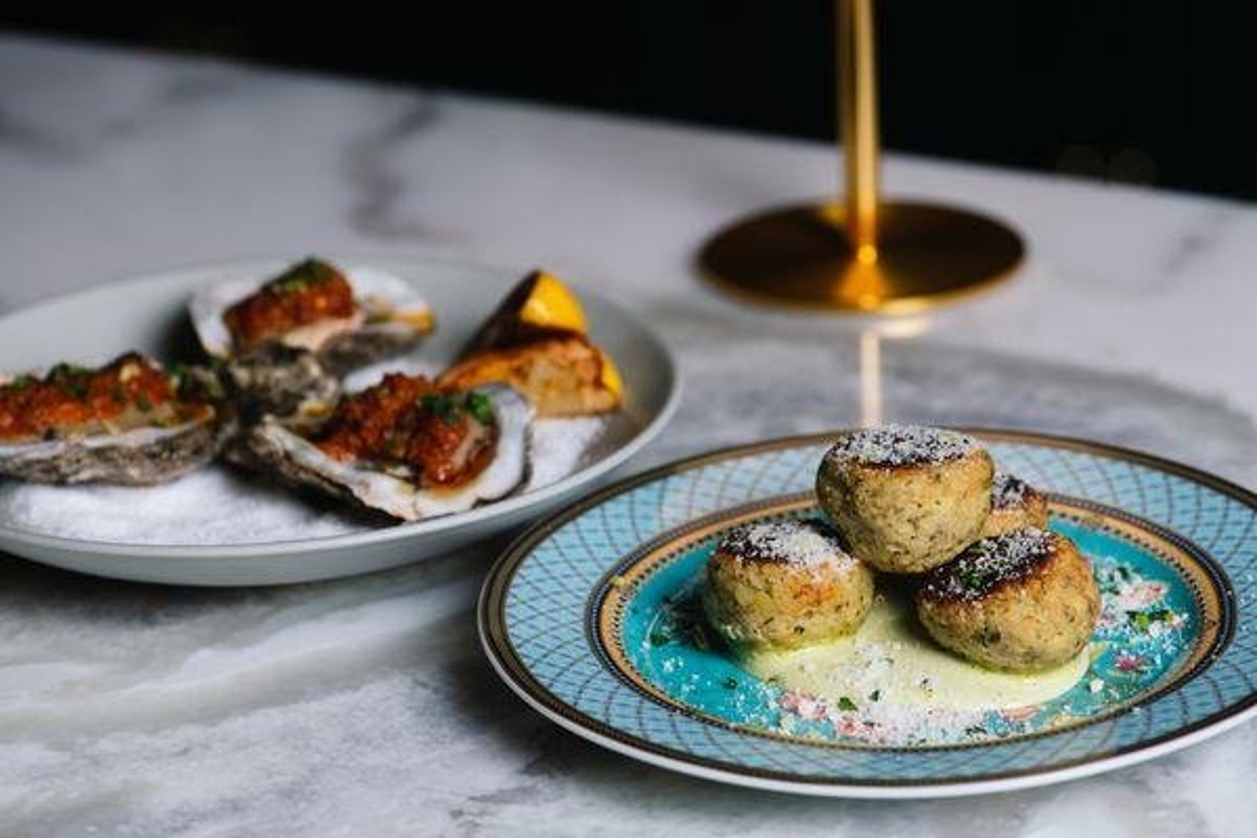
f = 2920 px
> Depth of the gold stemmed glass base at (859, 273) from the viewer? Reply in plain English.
The range from the camera to the gold stemmed glass base at (859, 273) is 103.8 cm.
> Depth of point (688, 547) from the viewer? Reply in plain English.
The range from the camera to point (688, 547) is 80.1 cm.
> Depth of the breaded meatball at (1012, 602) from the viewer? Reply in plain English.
The range from the camera to the breaded meatball at (1012, 602) is 71.5 cm.
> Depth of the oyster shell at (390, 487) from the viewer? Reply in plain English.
The range from the camera to the oyster shell at (390, 487) is 82.1 cm.
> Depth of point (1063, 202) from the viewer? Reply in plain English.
The range from the camera to point (1063, 202) is 110.2 cm.
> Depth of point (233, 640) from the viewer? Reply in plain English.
The range from the camera to point (233, 640) is 81.3 cm.
